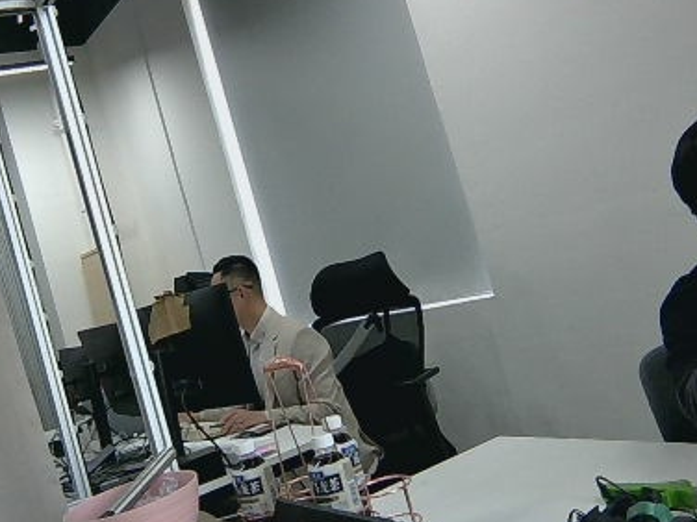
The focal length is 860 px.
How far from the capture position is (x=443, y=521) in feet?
4.48

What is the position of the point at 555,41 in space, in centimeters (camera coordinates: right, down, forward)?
(69.8, -74.8, 297.2)

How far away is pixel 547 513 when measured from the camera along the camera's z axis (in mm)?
1286

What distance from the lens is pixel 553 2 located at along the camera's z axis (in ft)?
9.67

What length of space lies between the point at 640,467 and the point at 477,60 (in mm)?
2176

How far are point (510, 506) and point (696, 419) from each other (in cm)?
30.5

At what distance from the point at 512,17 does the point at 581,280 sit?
3.159 ft

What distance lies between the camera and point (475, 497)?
1.45 meters

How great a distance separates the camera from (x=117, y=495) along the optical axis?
50.28 inches

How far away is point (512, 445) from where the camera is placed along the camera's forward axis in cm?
170.6

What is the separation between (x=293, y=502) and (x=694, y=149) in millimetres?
780

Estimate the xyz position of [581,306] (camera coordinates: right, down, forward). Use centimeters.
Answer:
(81.4, 15.8, 311.4)

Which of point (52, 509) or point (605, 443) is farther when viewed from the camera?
point (52, 509)

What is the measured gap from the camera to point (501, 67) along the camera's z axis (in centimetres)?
319.0

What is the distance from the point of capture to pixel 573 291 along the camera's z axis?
3132mm

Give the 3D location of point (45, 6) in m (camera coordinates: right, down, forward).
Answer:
(-0.526, -0.444, 1.440)

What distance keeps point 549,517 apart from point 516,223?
6.922 feet

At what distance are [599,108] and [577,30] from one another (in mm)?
270

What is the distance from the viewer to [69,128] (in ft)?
4.67
